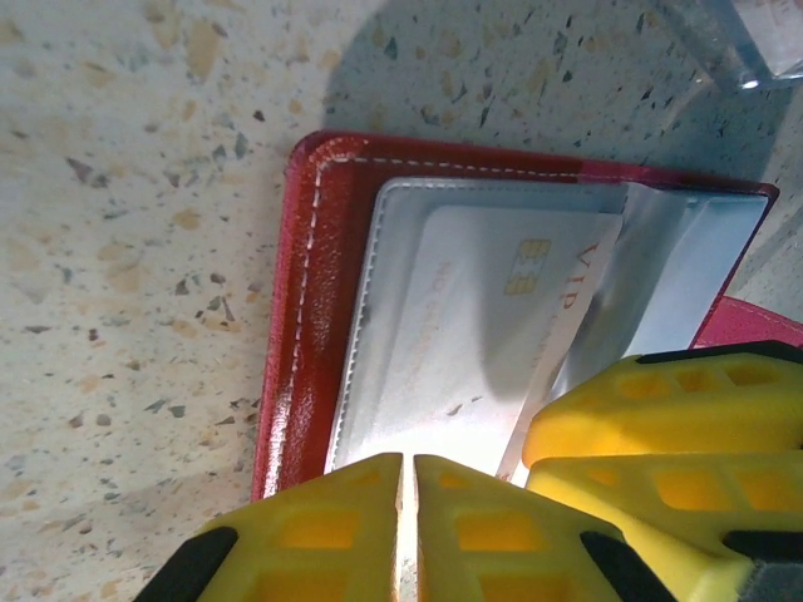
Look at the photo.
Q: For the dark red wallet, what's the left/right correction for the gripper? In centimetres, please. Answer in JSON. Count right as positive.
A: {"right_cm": -0.9}
